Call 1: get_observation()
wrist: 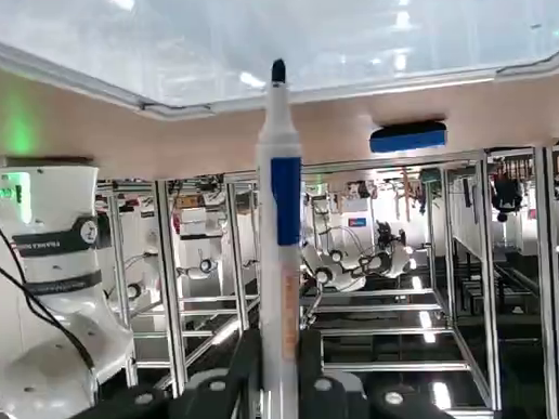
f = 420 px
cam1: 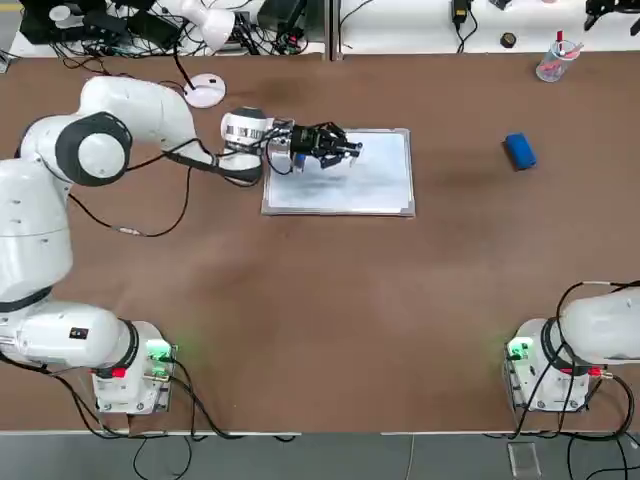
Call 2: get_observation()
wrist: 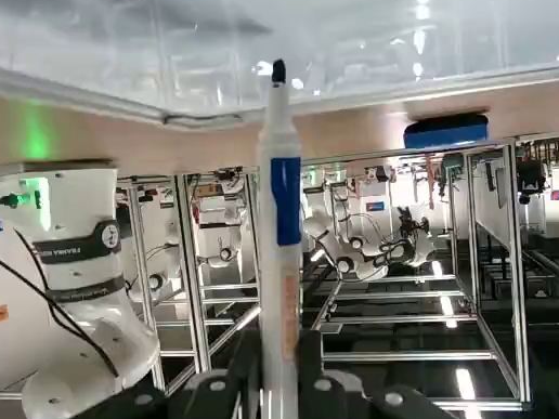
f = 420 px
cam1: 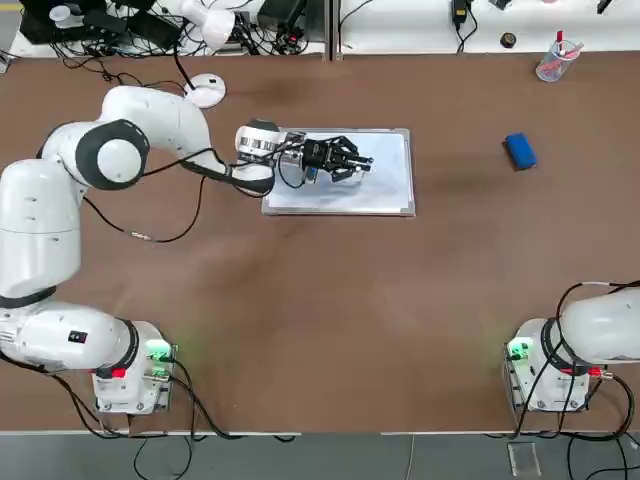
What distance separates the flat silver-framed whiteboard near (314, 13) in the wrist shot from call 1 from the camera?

0.179 metres from the camera.

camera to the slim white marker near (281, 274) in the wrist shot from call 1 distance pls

The camera is 0.133 metres from the slim white marker near (281, 274) in the wrist shot from call 1.

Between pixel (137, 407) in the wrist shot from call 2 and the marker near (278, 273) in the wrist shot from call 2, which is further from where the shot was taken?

The marker near (278, 273) in the wrist shot from call 2 is the farther one.

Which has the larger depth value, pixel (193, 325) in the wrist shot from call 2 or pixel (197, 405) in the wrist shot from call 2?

Probably pixel (193, 325) in the wrist shot from call 2.

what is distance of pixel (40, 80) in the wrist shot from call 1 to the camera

About 0.220 metres.

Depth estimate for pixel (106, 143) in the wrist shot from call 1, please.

0.554 metres or so.

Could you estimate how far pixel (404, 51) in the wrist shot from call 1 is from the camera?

I'd estimate 0.234 metres.

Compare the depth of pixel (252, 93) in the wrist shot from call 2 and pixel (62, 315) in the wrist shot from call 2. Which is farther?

The more distant is pixel (62, 315) in the wrist shot from call 2.

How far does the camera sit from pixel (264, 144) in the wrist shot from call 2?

About 0.123 metres from the camera.

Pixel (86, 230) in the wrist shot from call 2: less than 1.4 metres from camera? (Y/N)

Y.

